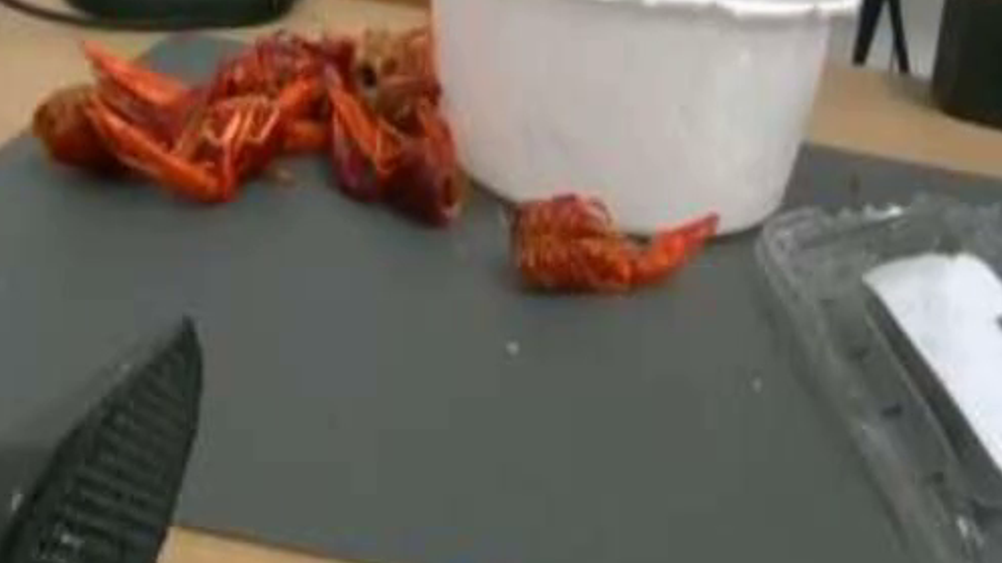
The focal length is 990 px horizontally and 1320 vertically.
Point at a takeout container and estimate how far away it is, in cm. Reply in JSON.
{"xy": [626, 53], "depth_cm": 41.8}
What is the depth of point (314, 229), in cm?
42.3
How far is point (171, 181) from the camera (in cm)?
41.7
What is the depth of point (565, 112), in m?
0.435
